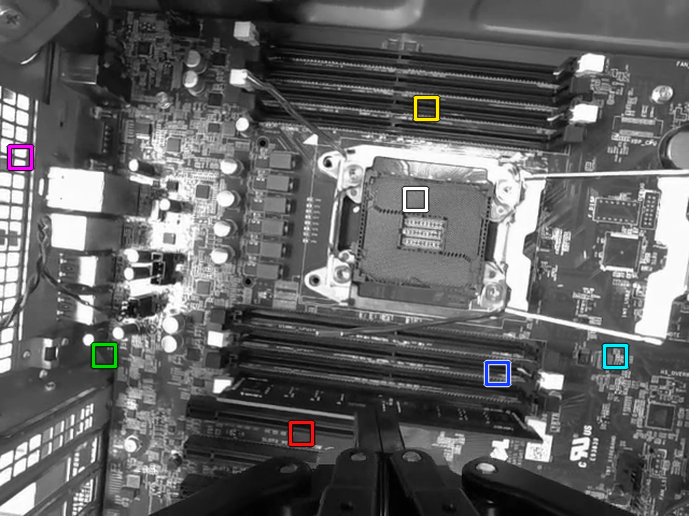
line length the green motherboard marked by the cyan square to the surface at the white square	11.9 centimeters
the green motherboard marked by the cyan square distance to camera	19.7 centimeters
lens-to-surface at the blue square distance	19.6 centimeters
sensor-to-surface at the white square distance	19.7 centimeters
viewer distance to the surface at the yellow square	19.3 centimeters
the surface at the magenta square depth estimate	16.7 centimeters
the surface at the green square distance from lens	21.1 centimeters
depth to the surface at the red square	20.6 centimeters
